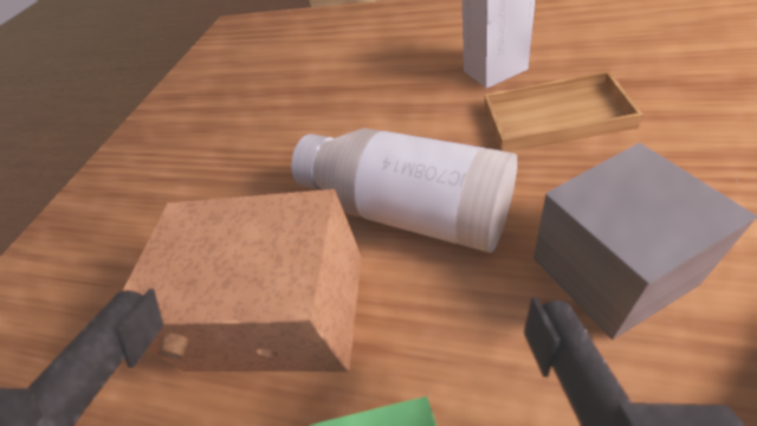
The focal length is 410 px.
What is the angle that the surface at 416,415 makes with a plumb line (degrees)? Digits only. 90
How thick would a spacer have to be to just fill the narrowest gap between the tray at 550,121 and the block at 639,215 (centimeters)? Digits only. 5.6
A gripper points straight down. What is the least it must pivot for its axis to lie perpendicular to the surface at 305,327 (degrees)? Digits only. 89
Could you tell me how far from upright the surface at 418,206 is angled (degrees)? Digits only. 27
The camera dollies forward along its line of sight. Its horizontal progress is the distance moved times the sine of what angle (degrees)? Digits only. 41
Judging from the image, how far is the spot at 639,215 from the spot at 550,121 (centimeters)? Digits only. 11.8
